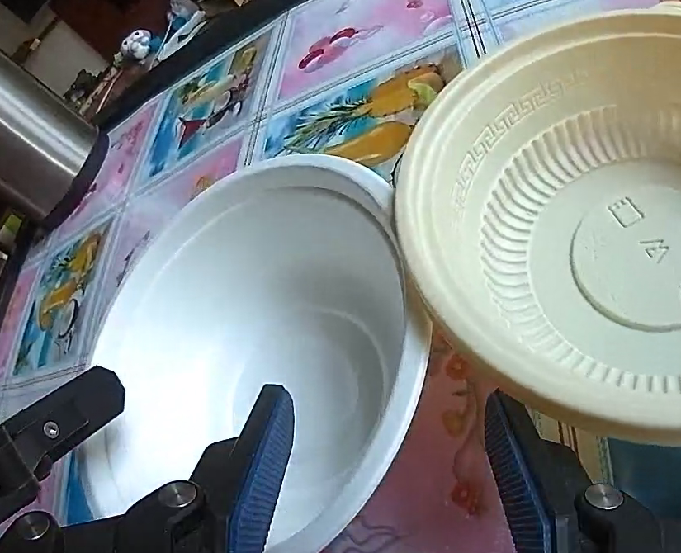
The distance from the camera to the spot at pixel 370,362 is 0.19 m.
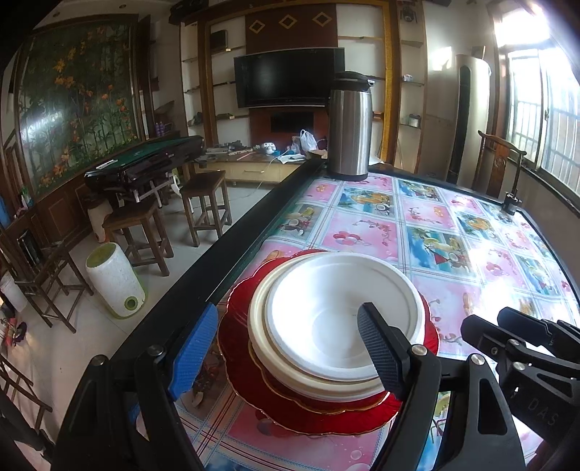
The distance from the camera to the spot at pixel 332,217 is 0.42 m.
